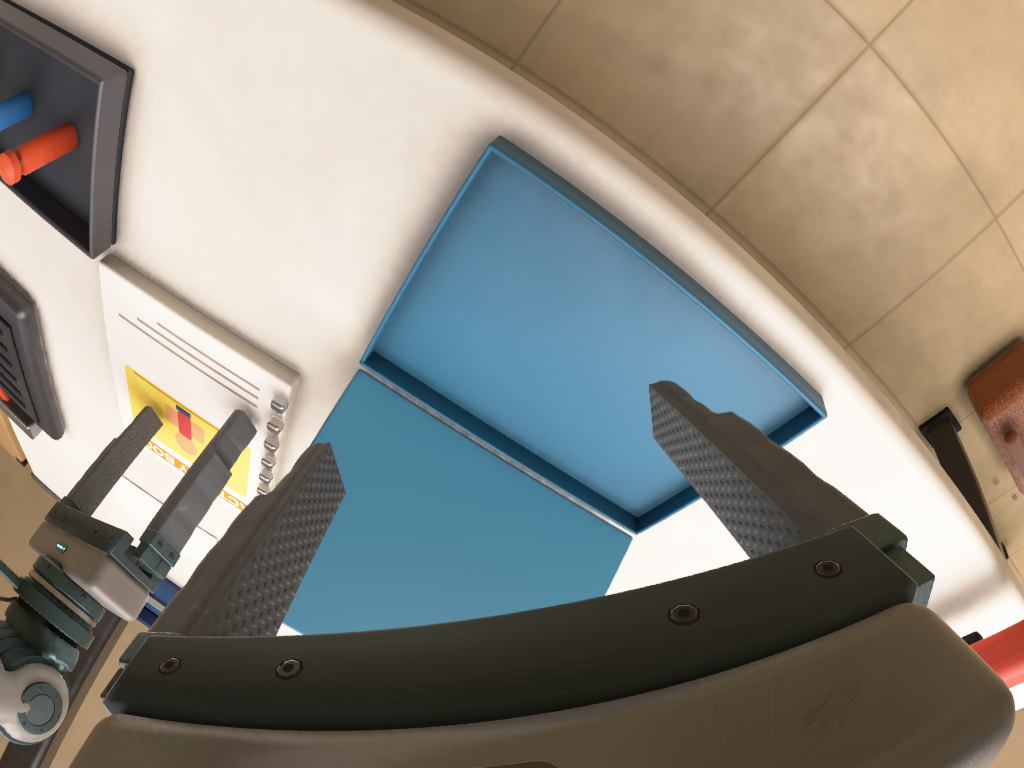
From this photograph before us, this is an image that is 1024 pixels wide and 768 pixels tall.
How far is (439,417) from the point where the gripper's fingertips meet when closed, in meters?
0.146

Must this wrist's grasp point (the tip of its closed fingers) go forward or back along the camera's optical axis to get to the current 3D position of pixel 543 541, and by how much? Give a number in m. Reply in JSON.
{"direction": "forward", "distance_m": 0.120}

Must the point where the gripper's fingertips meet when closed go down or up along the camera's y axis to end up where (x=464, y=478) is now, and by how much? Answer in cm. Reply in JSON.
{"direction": "down", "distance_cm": 3.5}

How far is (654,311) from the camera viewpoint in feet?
0.830

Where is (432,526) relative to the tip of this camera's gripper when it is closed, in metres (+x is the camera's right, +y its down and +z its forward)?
(-0.040, 0.062, 0.098)

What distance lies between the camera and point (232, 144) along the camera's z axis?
248 millimetres

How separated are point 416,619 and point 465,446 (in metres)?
0.111

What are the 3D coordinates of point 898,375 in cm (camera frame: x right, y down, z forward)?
(90.5, -2.0, 100.3)

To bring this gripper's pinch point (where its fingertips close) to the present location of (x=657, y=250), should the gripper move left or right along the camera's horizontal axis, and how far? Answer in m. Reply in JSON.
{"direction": "right", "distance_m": 0.075}

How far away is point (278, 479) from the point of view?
464mm

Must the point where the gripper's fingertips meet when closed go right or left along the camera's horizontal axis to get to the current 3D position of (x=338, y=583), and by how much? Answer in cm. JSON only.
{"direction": "left", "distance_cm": 9.3}

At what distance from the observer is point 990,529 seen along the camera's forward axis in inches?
29.57

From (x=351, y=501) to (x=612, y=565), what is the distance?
0.582 ft

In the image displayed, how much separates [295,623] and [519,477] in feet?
0.543

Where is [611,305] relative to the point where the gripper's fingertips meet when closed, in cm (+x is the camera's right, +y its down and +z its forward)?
(5.7, -6.2, 5.0)

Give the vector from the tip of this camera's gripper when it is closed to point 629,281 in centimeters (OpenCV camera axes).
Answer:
(6.4, -7.2, 3.9)

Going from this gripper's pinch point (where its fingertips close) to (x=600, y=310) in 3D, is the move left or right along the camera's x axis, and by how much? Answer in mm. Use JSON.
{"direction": "right", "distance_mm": 52}

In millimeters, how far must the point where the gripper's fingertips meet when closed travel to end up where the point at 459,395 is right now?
121

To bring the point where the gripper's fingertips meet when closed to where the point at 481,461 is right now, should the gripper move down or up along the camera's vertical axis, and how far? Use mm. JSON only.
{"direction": "down", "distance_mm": 25}

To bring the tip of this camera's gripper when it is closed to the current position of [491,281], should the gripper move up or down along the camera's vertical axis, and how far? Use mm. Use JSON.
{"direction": "up", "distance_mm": 75}
